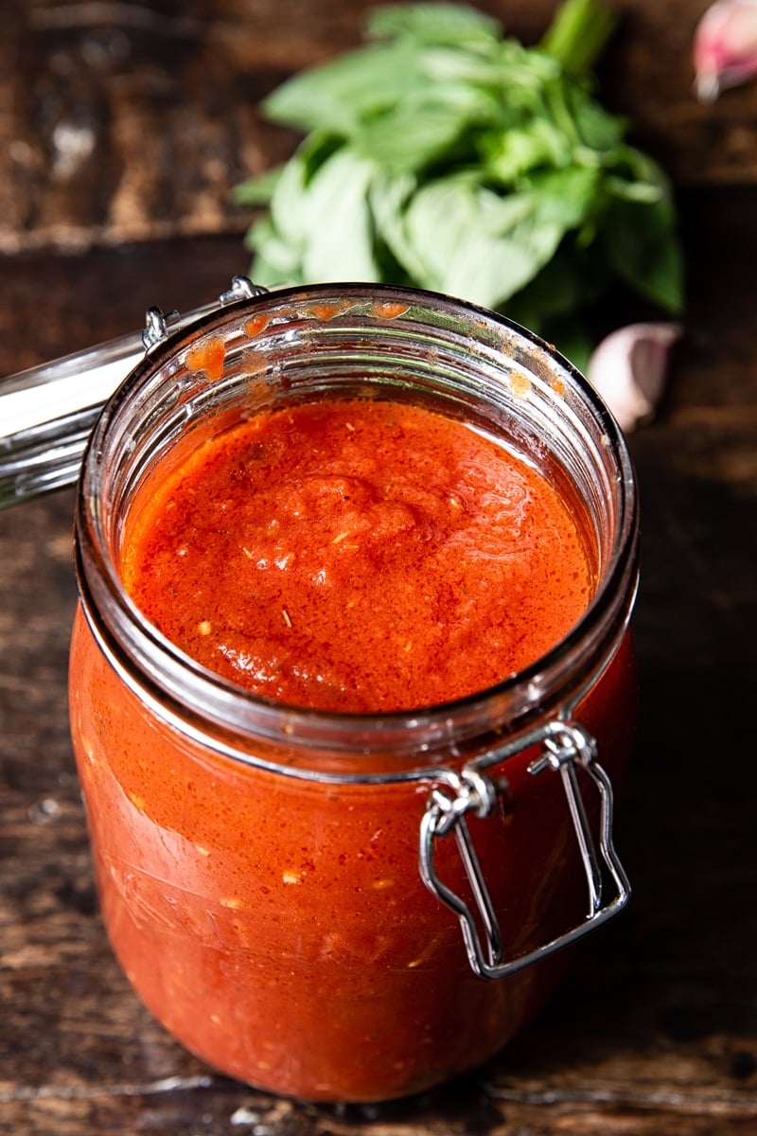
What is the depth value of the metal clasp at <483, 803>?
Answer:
~39.8 centimeters
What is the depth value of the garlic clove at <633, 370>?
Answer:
~60.0 centimeters
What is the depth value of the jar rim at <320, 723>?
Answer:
~39.4 centimeters
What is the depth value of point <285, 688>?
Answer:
~42.4 centimeters
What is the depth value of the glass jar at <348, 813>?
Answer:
~41.4 centimeters
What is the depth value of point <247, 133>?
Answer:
~66.8 centimeters
